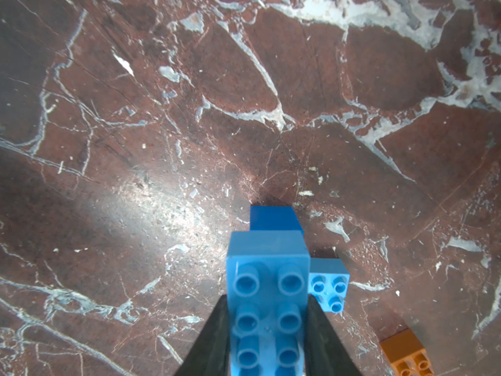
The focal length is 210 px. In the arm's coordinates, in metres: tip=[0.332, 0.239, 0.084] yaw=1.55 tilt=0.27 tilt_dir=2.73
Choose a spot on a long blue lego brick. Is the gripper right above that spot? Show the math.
Long blue lego brick: pixel (268, 293)
Spot straight below the gripper: (267, 305)
Gap right in the picture ≈ -0.001 m
Gap up in the picture ≈ 0.016 m
Picture right, in the arm's axes = (cos(yaw), sin(yaw)) = (cos(1.55), sin(1.55)) = (0.021, 1.000)
Picture up, in the arm's axes = (-sin(yaw), cos(yaw)) = (-1.000, 0.021)
Move = gap right · picture right + gap up · picture up = -0.001 · (0.021, 1.000) + 0.016 · (-1.000, 0.021) = (-0.016, -0.001) m
New position = tip + move = (0.332, 0.239) + (-0.016, -0.001) = (0.316, 0.238) m
Length of the move = √((-0.016)² + (-0.001)²) = 0.016 m
Lined up (within 0.02 m)? 0.016 < 0.02, so yes
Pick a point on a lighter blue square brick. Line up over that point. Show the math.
Lighter blue square brick: pixel (329, 284)
Spot straight below the gripper: (267, 305)
Gap right in the picture ≈ 0.053 m
Gap up in the picture ≈ -0.031 m (as if seen from straight overhead; perspective puts the point's pixel above the landing spot)
Picture right, in the arm's axes = (cos(yaw), sin(yaw)) = (cos(1.55), sin(1.55)) = (0.021, 1.000)
Picture up, in the arm's axes = (-sin(yaw), cos(yaw)) = (-1.000, 0.021)
Move = gap right · picture right + gap up · picture up = 0.053 · (0.021, 1.000) + (-0.031) · (-1.000, 0.021) = (0.032, 0.052) m
New position = tip + move = (0.332, 0.239) + (0.032, 0.052) = (0.364, 0.291) m
Length of the move = √(0.032² + 0.052²) = 0.061 m
Lined up before the move (within 0.02 m)? 0.061 ≥ 0.02, so no
